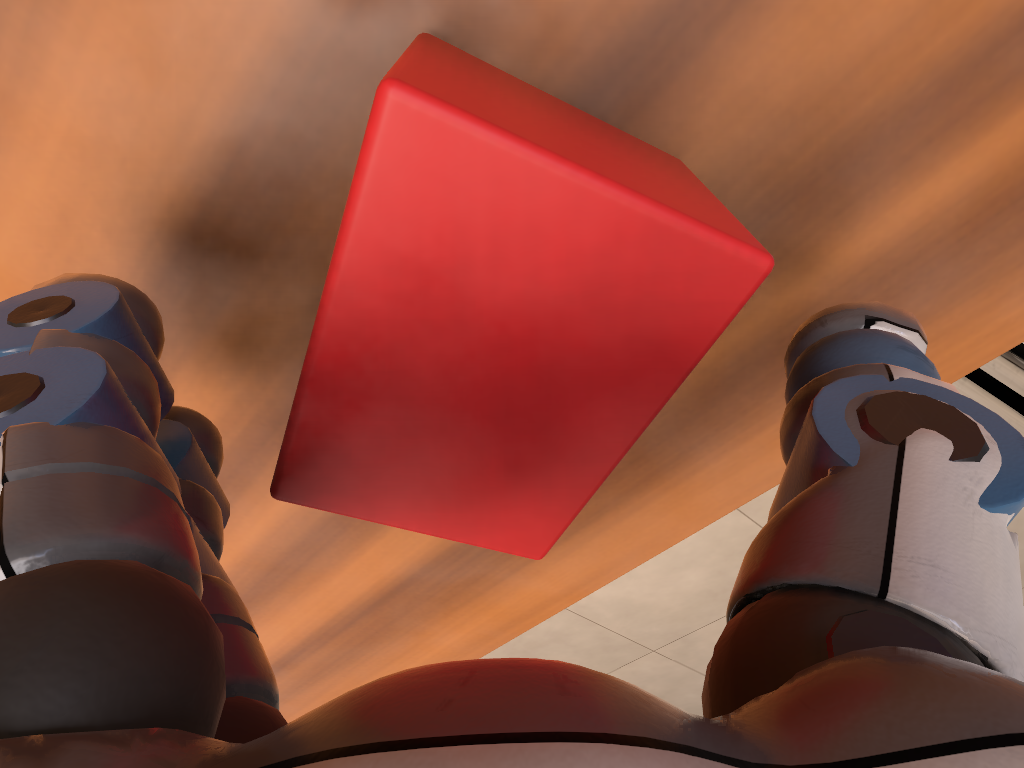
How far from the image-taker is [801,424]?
8.9cm

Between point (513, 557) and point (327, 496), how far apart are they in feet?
0.375

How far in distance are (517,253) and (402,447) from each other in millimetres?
42

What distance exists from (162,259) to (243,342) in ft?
0.086

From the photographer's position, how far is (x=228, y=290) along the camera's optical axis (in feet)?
0.437

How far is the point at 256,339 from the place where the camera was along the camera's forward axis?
14.2cm

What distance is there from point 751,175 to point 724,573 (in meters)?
1.653

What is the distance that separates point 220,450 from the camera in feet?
0.393

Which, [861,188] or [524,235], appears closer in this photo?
[524,235]

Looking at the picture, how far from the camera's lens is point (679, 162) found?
4.44 inches

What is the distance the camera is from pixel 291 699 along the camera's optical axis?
0.890ft

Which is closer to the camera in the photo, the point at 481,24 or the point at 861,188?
the point at 481,24

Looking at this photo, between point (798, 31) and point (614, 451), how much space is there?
88mm

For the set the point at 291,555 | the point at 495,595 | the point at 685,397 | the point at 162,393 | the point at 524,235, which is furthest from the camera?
the point at 495,595

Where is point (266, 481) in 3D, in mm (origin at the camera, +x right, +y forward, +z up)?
(-78, 175, -31)

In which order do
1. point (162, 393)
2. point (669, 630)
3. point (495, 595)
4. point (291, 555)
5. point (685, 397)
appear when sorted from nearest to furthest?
point (162, 393) < point (685, 397) < point (291, 555) < point (495, 595) < point (669, 630)

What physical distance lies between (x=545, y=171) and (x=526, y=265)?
1.3 centimetres

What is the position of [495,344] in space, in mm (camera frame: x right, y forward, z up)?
(-3, 86, 6)

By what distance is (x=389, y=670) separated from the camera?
25.7 centimetres

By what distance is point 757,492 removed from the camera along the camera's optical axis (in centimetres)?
18.8

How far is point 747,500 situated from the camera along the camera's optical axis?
0.625 ft

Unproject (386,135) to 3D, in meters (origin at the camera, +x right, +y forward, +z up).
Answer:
(-0.015, 0.067, 0.030)
